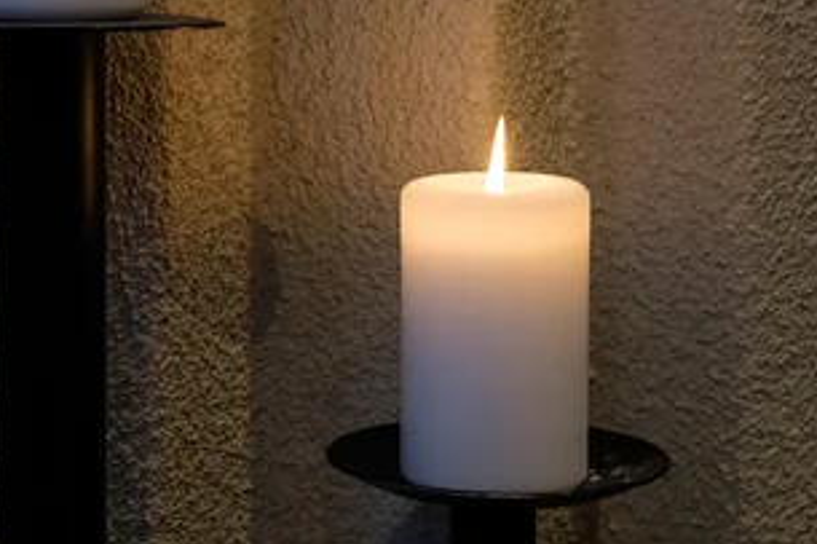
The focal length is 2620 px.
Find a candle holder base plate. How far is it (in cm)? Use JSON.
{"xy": [598, 486], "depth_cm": 108.8}
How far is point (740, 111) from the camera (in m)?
1.241
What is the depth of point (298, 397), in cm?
127.8
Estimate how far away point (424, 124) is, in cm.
125.3
